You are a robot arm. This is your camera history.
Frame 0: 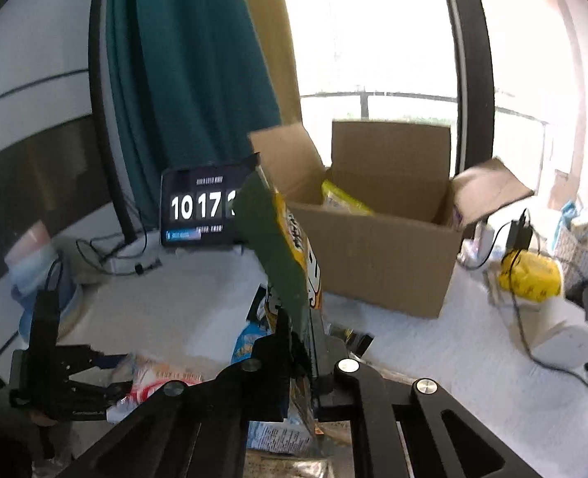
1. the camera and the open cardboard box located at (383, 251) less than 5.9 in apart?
No
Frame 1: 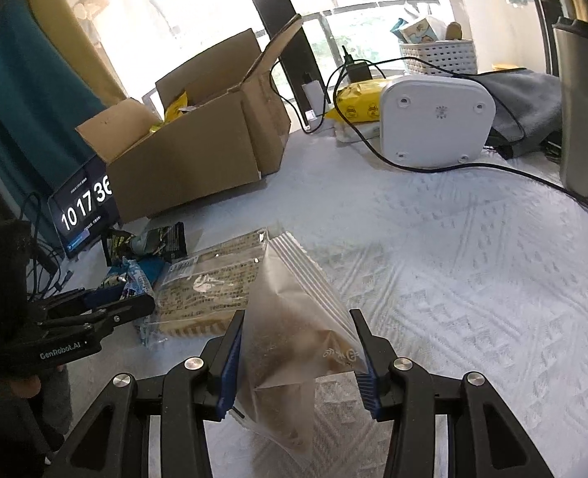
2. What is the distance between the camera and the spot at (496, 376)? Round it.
3 in
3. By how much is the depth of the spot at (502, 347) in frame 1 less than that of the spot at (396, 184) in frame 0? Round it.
16 in
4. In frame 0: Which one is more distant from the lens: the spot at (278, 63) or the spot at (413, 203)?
The spot at (413, 203)
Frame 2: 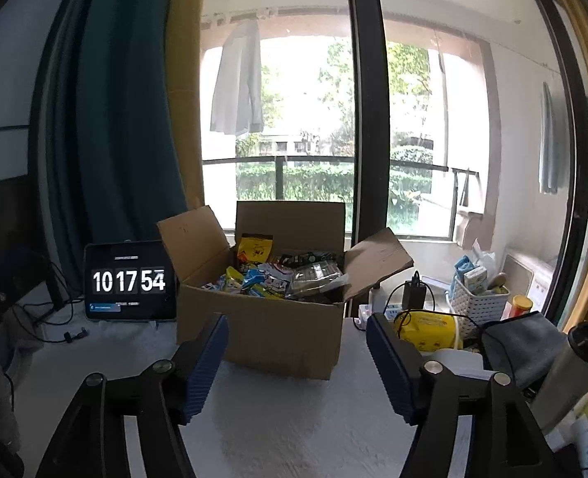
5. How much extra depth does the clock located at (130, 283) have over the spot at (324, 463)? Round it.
10 in
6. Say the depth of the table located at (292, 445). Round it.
9 in
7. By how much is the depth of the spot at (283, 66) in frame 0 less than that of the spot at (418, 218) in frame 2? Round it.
64 in
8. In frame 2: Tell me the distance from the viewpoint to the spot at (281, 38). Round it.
52 in
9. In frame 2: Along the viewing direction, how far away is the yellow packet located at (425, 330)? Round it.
15 in
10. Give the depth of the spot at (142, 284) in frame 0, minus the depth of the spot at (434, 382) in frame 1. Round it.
14 in
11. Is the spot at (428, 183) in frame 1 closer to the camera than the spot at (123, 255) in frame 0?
Yes
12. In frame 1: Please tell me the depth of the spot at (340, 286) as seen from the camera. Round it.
7 in
